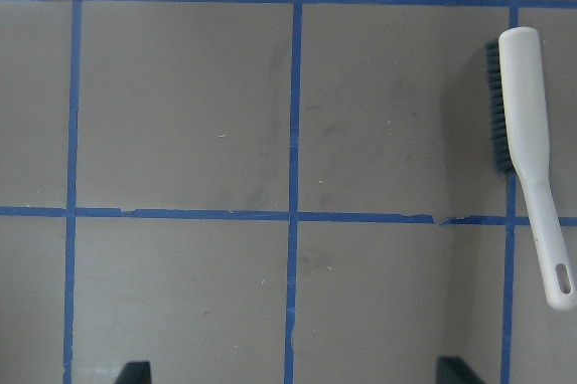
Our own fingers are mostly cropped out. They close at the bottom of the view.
Query: Forward gap along the approach axis between gripper tips and the brush handle at (558, 276)?
Result: About 0.27 m
Query: Where does the brush handle at (558, 276) sit laterally compared with the fingertips?
Result: Right by 0.26 m
